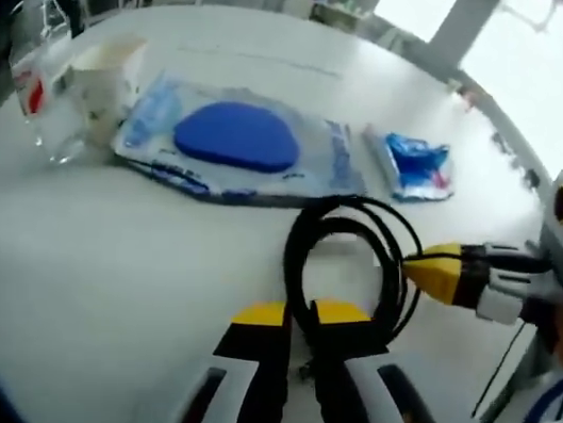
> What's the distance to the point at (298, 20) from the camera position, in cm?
About 61 cm
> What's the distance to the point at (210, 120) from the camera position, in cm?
About 19 cm
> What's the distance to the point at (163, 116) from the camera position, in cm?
About 17 cm
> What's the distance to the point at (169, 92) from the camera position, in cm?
About 18 cm
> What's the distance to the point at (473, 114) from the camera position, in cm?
About 77 cm
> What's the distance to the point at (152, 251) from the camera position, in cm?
About 13 cm
